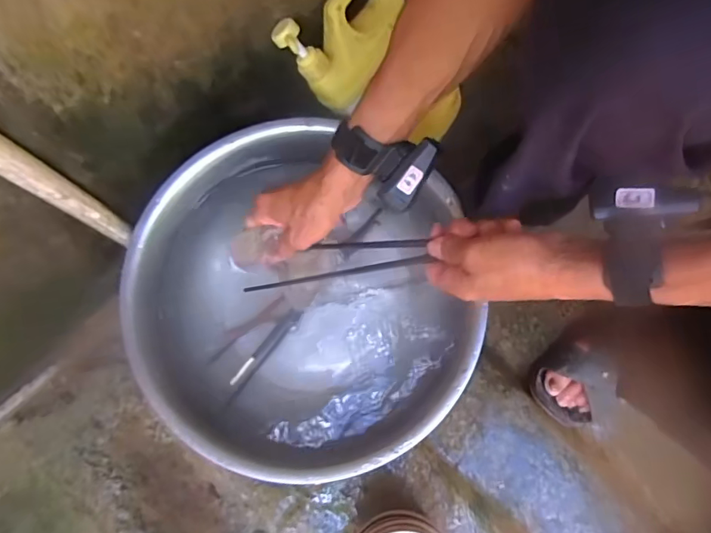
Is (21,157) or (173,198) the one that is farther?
(173,198)

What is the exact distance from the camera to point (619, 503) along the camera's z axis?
0.559 metres

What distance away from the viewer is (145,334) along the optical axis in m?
0.526

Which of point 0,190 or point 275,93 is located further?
point 275,93

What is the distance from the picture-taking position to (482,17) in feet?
1.059

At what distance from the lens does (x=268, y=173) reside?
572 mm

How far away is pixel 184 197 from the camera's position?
0.535 meters

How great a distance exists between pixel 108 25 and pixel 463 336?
1.356 ft

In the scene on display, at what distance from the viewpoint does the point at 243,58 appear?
50.9cm

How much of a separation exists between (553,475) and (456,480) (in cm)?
12.5

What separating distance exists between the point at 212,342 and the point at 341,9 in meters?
0.397

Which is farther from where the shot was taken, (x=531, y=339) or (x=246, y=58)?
(x=531, y=339)

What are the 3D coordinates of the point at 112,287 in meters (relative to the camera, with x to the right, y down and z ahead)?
(-0.320, 0.027, 0.663)

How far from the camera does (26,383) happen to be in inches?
26.65

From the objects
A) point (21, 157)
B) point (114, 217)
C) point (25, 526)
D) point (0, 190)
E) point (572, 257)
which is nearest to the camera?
point (572, 257)

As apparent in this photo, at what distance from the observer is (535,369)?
0.637 m

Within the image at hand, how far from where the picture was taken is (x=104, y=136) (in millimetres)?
449

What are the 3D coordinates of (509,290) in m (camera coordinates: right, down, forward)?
(0.122, 0.019, 0.370)

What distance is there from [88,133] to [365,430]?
0.382m

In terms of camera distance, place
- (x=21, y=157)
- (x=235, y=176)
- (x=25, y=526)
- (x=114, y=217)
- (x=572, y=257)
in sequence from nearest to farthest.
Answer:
1. (x=572, y=257)
2. (x=21, y=157)
3. (x=114, y=217)
4. (x=235, y=176)
5. (x=25, y=526)

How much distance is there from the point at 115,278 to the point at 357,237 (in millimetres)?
322

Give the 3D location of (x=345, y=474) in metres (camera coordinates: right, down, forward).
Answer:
(-0.009, 0.205, 0.471)

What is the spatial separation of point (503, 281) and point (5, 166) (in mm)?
375
